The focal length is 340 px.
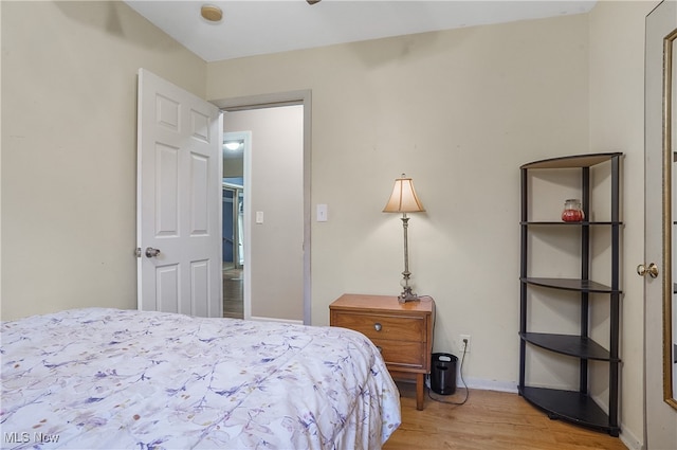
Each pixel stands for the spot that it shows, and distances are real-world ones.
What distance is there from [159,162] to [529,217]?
2.44 metres

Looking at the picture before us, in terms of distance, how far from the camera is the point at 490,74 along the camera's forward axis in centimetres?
225

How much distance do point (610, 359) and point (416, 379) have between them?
1.05 m

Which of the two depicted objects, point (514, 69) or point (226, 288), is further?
point (226, 288)

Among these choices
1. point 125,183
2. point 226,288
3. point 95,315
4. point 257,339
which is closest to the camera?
point 257,339

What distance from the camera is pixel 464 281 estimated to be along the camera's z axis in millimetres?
2281

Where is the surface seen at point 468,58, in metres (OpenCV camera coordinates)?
(0.88, -1.13, 2.28)

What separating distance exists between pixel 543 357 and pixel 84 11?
133 inches

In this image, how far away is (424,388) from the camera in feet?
7.29

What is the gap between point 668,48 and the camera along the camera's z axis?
4.54 ft

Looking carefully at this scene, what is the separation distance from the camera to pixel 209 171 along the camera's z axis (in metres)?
2.65

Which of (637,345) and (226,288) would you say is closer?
(637,345)

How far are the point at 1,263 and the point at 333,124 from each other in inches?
78.5

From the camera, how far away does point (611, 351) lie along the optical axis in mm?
1729

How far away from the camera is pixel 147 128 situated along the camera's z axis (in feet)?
6.82

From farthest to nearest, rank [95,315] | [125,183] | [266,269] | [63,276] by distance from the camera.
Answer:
1. [266,269]
2. [125,183]
3. [63,276]
4. [95,315]

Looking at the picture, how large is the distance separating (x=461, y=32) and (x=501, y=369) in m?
2.28

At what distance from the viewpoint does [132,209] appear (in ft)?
6.87

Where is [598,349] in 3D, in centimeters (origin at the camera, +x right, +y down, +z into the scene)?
(146, 70, 188)

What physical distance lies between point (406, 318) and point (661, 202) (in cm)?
129

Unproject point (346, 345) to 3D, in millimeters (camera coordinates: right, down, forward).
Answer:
(26, 402, 1118)

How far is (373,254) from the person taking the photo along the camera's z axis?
2.43m
